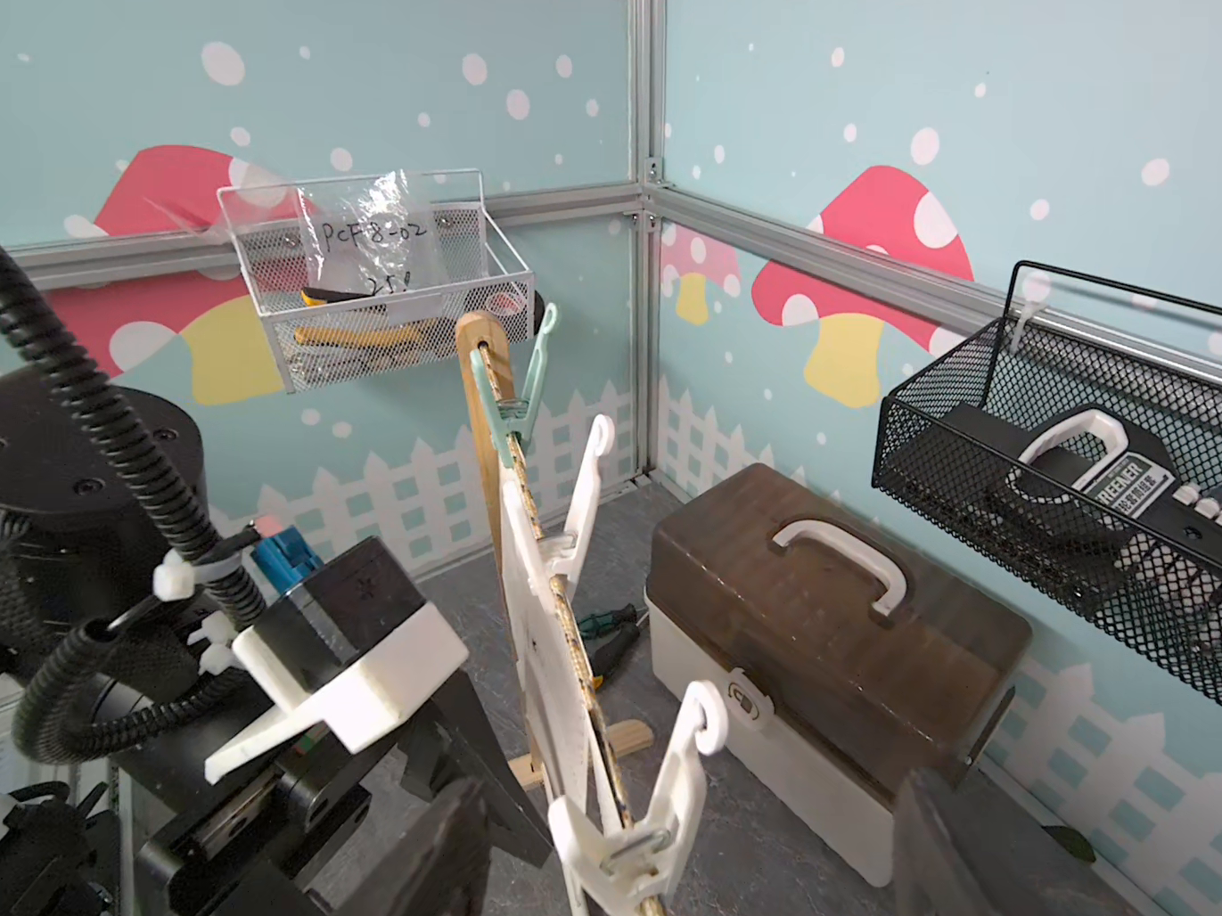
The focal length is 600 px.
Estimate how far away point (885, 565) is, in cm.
55.2
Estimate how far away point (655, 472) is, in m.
1.059
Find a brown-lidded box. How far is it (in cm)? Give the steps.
Position in the image: (882, 678)
Endpoints: (660, 524), (990, 732)
Size in the image = sqrt((990 - 660)^2 + (732 - 524)^2) = 390 px
Physical size ≈ 31.8 cm
Distance = focal length * physical size / size in the image = 600 * 31.8 / 390 = 48.9 cm
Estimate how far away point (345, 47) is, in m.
0.573
